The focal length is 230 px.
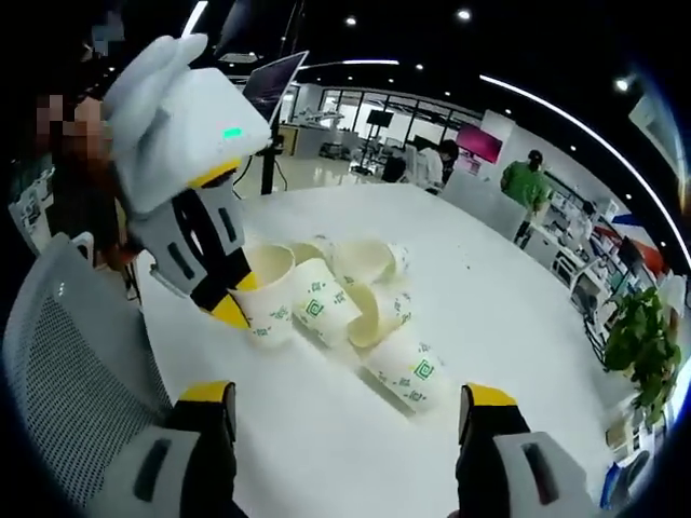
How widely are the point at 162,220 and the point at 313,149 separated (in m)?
4.803

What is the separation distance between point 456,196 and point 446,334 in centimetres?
92.9

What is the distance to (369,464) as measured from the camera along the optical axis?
0.499ft

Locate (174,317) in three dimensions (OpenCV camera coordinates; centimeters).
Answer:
(-21.4, 5.2, 21.7)

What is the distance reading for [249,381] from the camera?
19.3cm

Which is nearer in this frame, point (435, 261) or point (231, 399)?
point (231, 399)

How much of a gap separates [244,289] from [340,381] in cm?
13.4

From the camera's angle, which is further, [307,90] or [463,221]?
[307,90]

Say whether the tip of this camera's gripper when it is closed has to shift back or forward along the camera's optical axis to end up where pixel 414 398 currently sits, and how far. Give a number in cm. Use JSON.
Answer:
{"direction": "forward", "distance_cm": 6.1}

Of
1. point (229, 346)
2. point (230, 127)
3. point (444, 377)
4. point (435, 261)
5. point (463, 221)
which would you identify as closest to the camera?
point (230, 127)

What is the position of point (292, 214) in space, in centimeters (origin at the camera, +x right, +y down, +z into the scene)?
(-12.6, -14.0, 49.1)

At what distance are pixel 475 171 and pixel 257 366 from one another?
3022 mm

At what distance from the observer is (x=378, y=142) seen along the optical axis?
4234 mm

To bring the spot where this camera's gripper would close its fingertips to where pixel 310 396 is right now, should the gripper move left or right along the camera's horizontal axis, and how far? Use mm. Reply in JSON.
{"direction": "left", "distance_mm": 48}

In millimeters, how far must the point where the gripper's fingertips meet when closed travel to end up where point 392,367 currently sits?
84

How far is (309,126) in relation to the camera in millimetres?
3825

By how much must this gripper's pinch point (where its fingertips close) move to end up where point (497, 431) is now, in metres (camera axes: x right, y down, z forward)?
(0.043, 0.001, -0.074)

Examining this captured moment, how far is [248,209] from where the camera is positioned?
46.9 centimetres

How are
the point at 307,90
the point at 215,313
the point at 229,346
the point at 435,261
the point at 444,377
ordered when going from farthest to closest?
1. the point at 307,90
2. the point at 435,261
3. the point at 229,346
4. the point at 444,377
5. the point at 215,313

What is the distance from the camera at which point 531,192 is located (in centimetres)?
148.7

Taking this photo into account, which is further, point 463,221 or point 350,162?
point 350,162

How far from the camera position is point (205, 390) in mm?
80

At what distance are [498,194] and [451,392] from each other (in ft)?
3.362

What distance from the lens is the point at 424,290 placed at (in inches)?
15.04

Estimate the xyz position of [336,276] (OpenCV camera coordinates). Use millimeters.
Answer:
(-13, 1, 271)

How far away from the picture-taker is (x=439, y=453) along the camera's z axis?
16.5 cm

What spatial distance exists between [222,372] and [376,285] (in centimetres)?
19.3
